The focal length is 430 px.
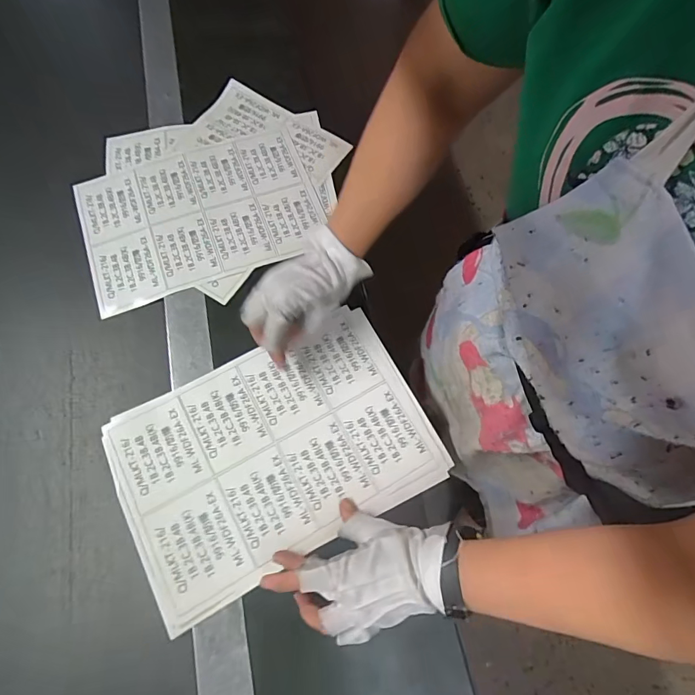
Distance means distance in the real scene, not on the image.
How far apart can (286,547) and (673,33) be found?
446 mm

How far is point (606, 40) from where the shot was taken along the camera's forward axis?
185 millimetres

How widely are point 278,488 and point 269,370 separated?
4.96 inches

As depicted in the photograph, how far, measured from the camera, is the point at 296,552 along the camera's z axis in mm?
422

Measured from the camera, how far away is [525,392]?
15.16 inches

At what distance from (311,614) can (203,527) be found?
0.13 meters

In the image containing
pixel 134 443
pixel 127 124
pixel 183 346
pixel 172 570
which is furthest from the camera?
pixel 127 124

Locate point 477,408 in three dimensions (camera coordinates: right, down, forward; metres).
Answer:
(0.127, 0.059, 0.425)

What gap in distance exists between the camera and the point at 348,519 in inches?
16.30

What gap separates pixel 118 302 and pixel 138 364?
85 mm

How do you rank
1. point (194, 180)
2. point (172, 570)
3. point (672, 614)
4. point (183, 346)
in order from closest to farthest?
point (672, 614) → point (172, 570) → point (183, 346) → point (194, 180)

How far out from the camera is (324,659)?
404mm

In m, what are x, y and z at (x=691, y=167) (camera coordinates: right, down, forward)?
(0.137, -0.071, 0.173)

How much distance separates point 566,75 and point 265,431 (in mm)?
389

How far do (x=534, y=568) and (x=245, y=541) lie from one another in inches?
10.35

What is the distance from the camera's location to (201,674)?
0.39 m

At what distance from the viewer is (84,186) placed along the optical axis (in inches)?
22.47

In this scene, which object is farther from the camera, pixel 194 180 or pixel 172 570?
pixel 194 180

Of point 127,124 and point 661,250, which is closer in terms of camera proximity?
point 661,250

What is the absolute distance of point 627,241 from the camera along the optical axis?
0.655 ft

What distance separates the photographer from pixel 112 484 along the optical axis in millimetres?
442

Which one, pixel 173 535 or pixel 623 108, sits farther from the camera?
pixel 173 535

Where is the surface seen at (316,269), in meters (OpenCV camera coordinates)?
(-0.031, -0.078, 0.431)
